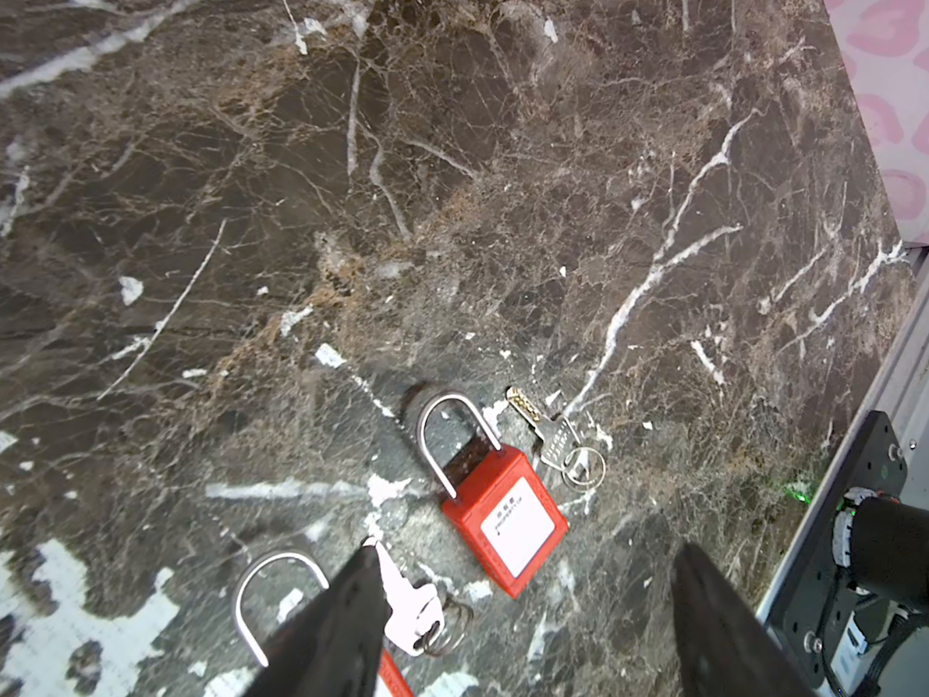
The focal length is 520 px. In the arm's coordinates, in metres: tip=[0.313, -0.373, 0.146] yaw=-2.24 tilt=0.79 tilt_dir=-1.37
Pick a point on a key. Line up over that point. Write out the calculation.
Key: at (554, 439)
Where the gripper would land: (329, 445)
Offset right in the picture ≈ 0.110 m
Offset up in the picture ≈ -0.009 m
Picture right, in the arm's axes = (cos(yaw), sin(yaw)) = (cos(-2.24), sin(-2.24)) = (-0.620, -0.784)
Picture up, in the arm's axes = (-sin(yaw), cos(yaw)) = (0.784, -0.620)
Move = offset right * picture right + offset up * picture up = 0.110 * (-0.620, -0.784) + (-0.009) * (0.784, -0.620) = (-0.075, -0.081) m
Target = tip + move = (0.313, -0.373) + (-0.075, -0.081) = (0.238, -0.454) m
Length of the move = sqrt((-0.075)^2 + (-0.081)^2) = 0.110 m
Already lined up (within 0.02 m)? 0.110 >= 0.02, so no
